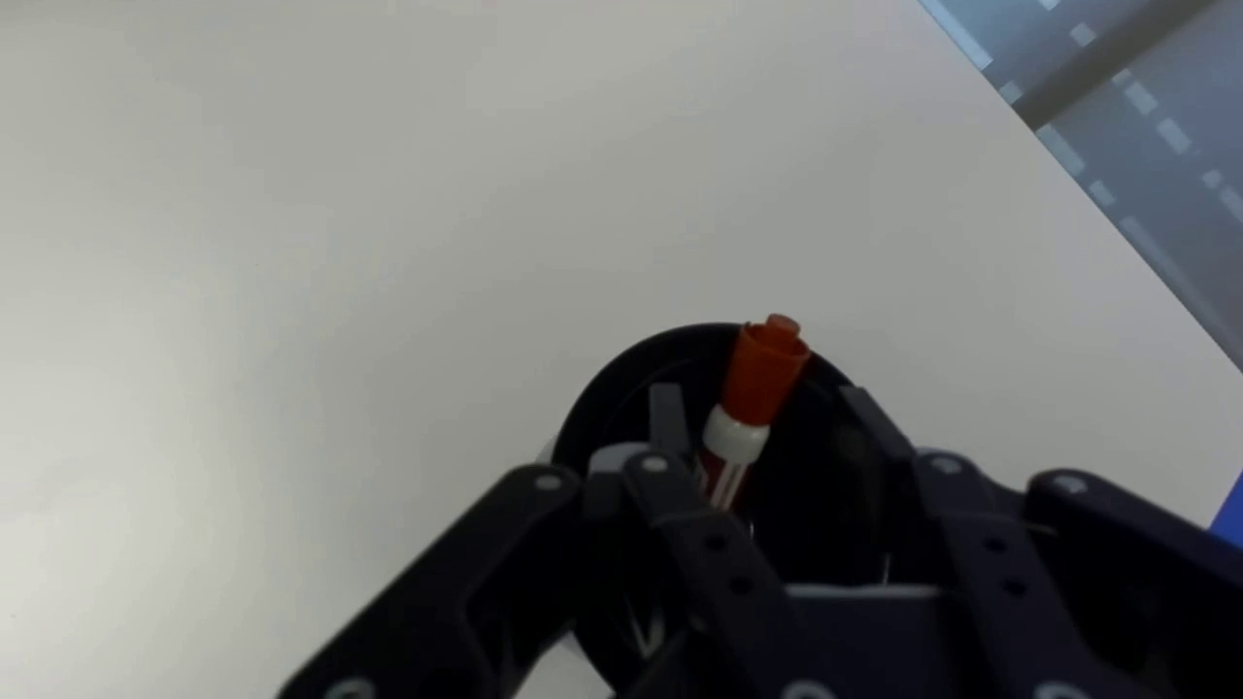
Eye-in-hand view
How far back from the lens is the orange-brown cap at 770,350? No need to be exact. 17 cm.
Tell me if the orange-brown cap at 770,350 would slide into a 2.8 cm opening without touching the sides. Yep.
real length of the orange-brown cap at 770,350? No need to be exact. 3 cm.
